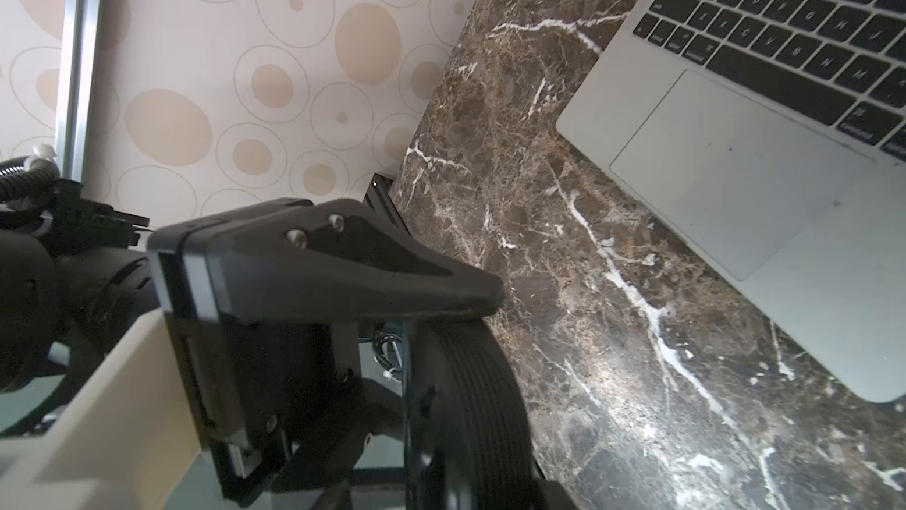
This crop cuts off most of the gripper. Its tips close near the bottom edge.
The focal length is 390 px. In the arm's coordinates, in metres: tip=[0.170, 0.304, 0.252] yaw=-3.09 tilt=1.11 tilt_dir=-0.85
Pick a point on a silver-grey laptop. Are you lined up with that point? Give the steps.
Silver-grey laptop: at (787, 105)
Spot straight below the gripper: (445, 504)
Error right in the picture: about 0.060 m
Error up in the picture: about 0.193 m
Picture right, in the arm's axes = (cos(yaw), sin(yaw)) = (cos(-3.09), sin(-3.09)) = (-0.999, -0.052)
Picture up, in the arm's axes = (-sin(yaw), cos(yaw)) = (0.052, -0.999)
Move = error right * picture right + error up * picture up = 0.060 * (-0.999, -0.052) + 0.193 * (0.052, -0.999) = (-0.050, -0.196) m
Goal = tip + move = (0.170, 0.304) + (-0.050, -0.196) = (0.120, 0.108) m
Distance to move = sqrt((-0.050)^2 + (-0.196)^2) = 0.202 m
Lined up (within 0.02 m)? 0.202 >= 0.02, so no
